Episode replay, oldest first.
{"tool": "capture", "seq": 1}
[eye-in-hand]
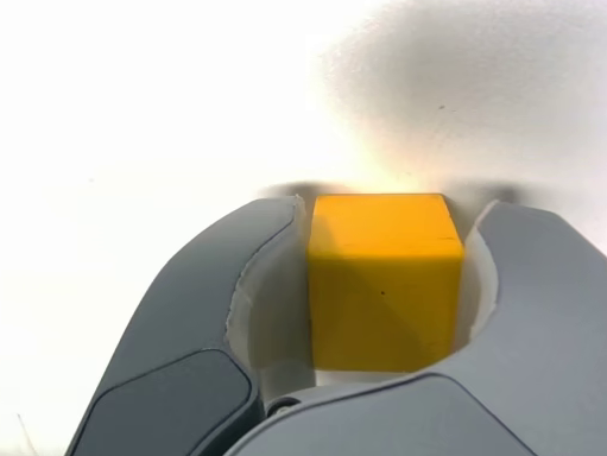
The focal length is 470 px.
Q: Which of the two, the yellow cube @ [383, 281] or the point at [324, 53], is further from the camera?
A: point at [324, 53]
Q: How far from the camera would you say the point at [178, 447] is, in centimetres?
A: 6
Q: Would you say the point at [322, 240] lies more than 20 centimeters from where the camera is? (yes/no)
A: No
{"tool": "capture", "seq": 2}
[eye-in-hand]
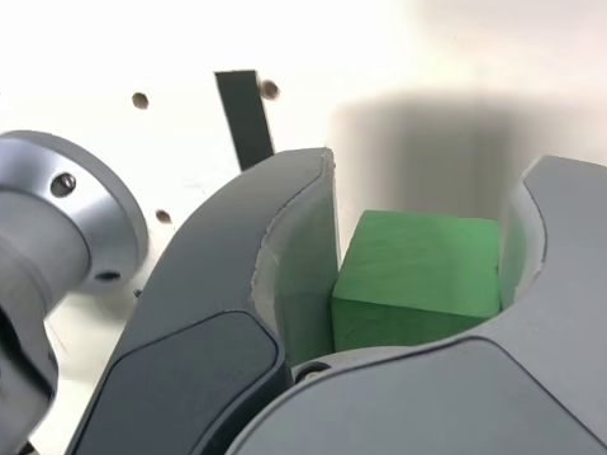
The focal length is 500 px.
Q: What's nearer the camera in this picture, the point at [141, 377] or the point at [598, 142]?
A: point at [141, 377]
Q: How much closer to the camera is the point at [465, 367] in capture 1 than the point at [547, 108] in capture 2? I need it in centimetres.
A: 13
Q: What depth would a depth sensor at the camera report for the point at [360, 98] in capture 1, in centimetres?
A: 14
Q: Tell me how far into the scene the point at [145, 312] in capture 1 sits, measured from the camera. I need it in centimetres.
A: 8
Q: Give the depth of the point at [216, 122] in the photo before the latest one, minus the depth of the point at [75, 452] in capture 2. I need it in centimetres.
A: 9
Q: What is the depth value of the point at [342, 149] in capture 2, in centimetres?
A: 22
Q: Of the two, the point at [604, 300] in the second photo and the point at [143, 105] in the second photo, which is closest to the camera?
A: point at [604, 300] in the second photo
